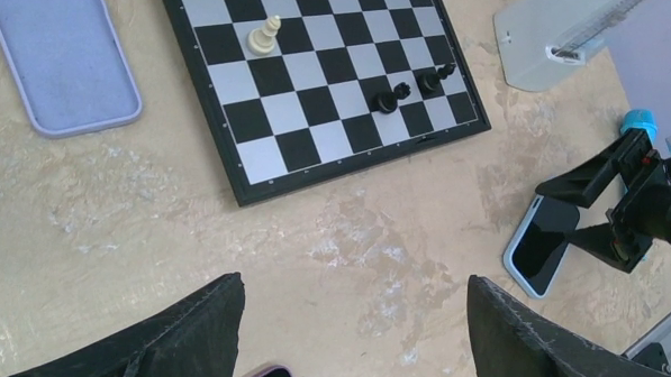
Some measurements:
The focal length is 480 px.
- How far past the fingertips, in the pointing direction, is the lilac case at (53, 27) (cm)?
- 26.4 cm
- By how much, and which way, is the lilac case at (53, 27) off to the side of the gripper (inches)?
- Left: 9.5 in
